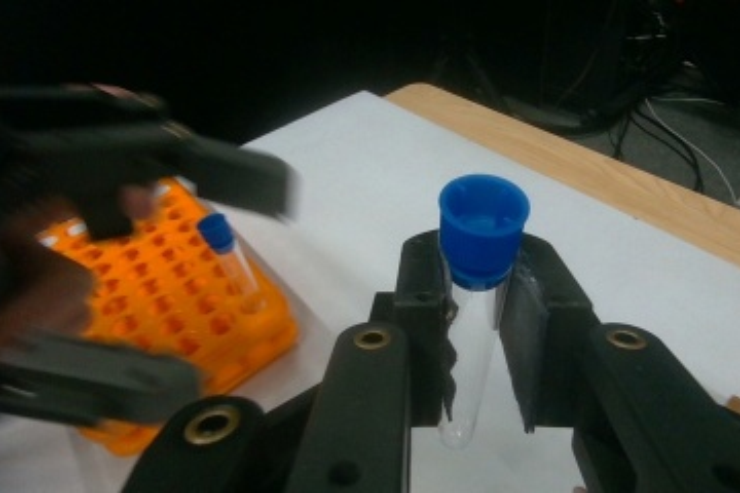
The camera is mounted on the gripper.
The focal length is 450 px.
Operator: Actual length of the blue cap at <482, 200>, please. Report lengths in mm. A rough figure will do. Spell it out.
Robot: Nineteen millimetres
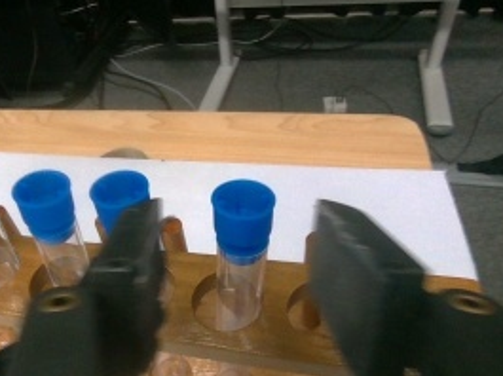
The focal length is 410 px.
Operator: Actual length of the blue screw cap at <42, 188>, please. Report lengths in mm. A rough figure will do. Spell it out.
Robot: Twenty-two millimetres
